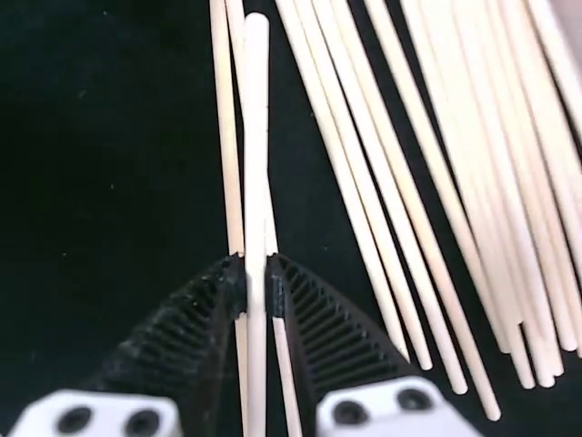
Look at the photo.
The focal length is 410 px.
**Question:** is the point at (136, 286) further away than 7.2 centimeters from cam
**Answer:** Yes

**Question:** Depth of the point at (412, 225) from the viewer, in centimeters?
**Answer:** Approx. 16.2 centimeters

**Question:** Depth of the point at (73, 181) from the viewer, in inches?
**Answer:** Approx. 6.0 inches

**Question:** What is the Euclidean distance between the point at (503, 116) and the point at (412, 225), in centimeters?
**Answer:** Approx. 5.2 centimeters

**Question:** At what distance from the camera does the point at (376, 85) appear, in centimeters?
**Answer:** Approx. 15.2 centimeters

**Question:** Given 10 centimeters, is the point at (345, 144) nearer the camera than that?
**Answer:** No

